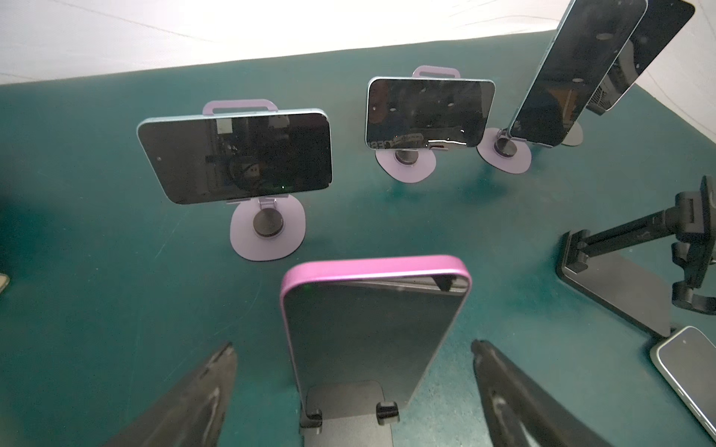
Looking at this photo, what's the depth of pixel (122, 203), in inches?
11.3
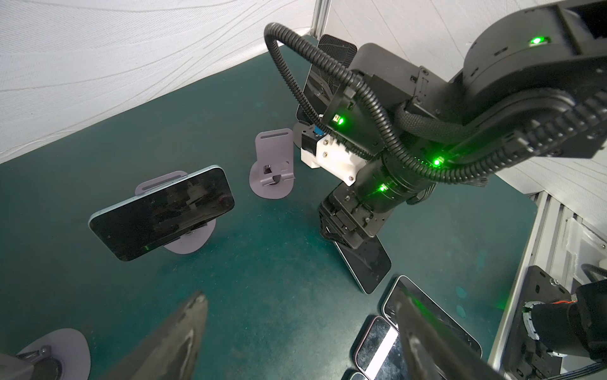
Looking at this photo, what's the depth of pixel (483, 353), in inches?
12.7
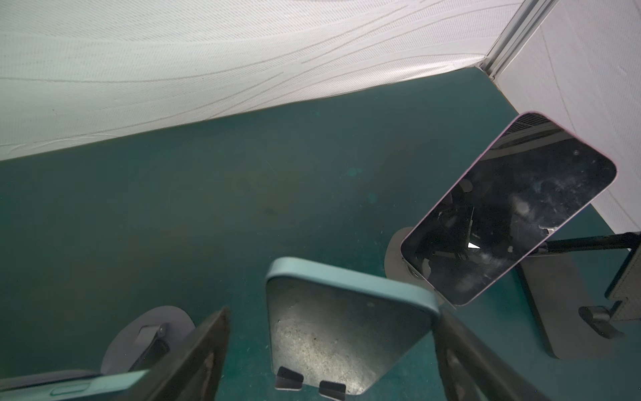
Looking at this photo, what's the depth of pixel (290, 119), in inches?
13.6
